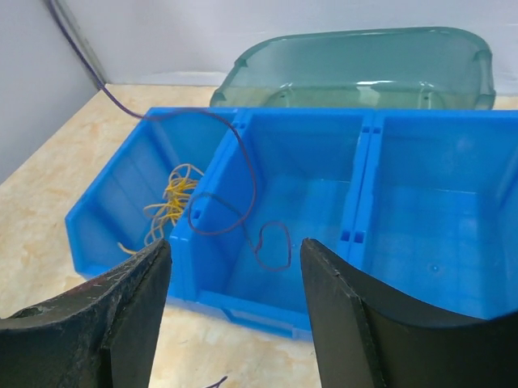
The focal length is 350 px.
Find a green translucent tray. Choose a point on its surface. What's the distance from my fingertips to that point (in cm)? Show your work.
Where the fingertips would meet: pixel (236, 244), depth ≈ 14.9 cm
Green translucent tray: pixel (418, 68), depth ≈ 54.4 cm
Forward = object depth - fingertip depth = 54.4 - 14.9 = 39.5 cm
Right of the fingertips ≈ 27.5 cm
Down from the fingertips ≈ -22.2 cm
Straight-line distance = √(forward² + right² + down²) = √(39.5² + 27.5² + (-22.2)²) = 53.0 cm
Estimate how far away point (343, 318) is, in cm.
9.1
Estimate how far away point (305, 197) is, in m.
0.468
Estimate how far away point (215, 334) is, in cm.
37.6
